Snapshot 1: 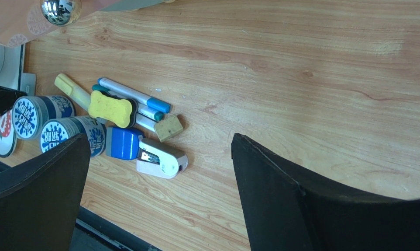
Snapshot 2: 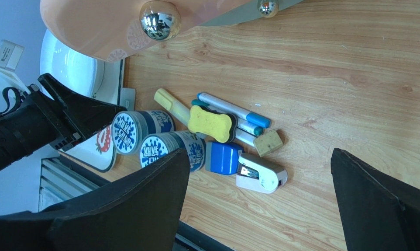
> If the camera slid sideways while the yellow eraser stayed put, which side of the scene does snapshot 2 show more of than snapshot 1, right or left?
left
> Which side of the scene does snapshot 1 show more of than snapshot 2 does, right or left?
right
